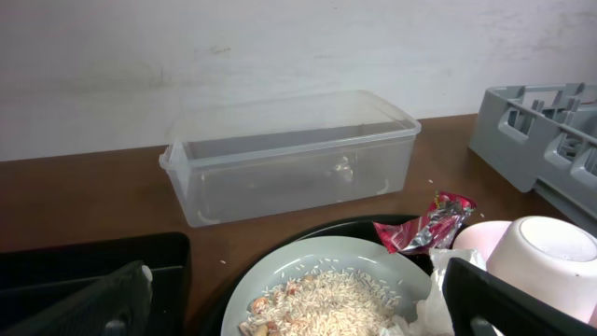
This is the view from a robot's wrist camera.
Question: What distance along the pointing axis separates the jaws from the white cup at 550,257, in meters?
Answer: 0.084 meters forward.

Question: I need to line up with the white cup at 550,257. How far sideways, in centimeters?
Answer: It comes to 16.9 centimeters right.

